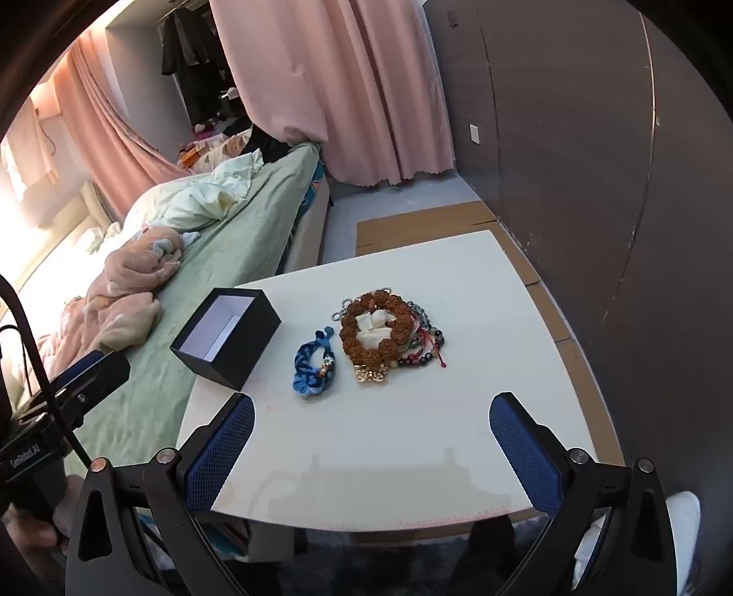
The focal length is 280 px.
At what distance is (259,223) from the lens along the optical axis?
67.5 cm

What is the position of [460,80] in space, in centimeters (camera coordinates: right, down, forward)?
(42.9, -112.4, 94.8)

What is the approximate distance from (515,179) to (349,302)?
0.890 meters

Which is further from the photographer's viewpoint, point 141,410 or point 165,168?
point 165,168

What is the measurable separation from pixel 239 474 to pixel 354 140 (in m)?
1.634

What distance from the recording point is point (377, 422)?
24.3 centimetres

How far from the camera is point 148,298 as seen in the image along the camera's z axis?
46.1 centimetres

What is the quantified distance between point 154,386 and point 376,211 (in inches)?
54.26

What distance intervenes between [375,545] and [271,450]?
45.6 centimetres

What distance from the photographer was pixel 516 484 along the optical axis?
6.60 inches

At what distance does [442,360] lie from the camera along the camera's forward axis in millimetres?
268

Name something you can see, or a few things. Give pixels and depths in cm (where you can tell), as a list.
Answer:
- blue braided bracelet (314, 361)
- white table (412, 435): 22.5 cm
- brown bead bracelet (374, 328)
- bed (238, 215): 76.8 cm
- black box (238, 344): 29.8 cm

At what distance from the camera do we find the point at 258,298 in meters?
0.322

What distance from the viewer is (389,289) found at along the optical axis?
0.359 meters

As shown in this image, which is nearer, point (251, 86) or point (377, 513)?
point (377, 513)

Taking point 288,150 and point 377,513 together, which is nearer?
point 377,513

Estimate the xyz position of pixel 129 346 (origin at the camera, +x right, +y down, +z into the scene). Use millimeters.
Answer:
(-495, 64, 420)

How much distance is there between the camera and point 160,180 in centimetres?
138.3
